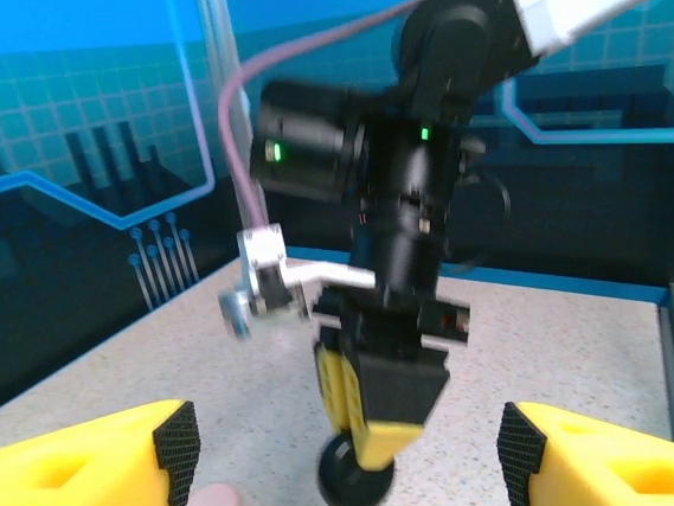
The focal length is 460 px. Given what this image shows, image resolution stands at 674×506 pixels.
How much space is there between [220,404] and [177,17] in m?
0.64

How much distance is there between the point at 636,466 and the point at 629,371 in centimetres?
51.3

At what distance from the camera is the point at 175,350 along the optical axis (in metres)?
0.64

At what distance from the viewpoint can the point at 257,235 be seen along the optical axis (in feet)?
0.74

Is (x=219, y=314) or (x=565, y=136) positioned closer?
(x=565, y=136)

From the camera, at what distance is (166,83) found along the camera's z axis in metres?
0.77

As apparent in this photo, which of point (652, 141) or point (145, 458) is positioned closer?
point (145, 458)

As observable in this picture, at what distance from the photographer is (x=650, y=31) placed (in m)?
0.55

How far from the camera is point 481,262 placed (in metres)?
0.77

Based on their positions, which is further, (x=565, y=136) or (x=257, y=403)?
(x=565, y=136)

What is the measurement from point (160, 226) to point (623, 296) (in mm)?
726

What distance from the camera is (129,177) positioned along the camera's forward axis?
728mm

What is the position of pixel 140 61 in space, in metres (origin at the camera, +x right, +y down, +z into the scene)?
(-0.310, -0.302, 0.726)

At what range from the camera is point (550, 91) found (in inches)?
24.48

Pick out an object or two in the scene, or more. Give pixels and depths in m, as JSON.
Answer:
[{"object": "black case", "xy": [355, 478], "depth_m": 0.262}]

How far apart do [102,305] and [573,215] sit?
2.368 ft

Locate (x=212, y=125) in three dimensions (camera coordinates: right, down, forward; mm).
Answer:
(-232, -238, 861)

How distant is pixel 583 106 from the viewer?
2.000ft
